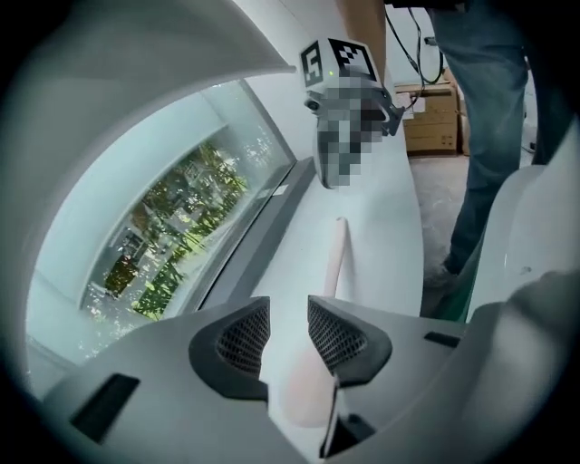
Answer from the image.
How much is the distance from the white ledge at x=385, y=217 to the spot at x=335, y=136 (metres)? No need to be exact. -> 0.17 metres
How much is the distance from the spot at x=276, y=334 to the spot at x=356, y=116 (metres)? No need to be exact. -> 0.34 metres
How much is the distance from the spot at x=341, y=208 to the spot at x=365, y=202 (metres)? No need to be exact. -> 0.06 metres
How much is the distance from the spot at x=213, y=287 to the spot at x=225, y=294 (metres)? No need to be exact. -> 0.05 metres
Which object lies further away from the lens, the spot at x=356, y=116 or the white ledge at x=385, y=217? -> The white ledge at x=385, y=217
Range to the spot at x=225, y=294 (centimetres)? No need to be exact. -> 24 centimetres
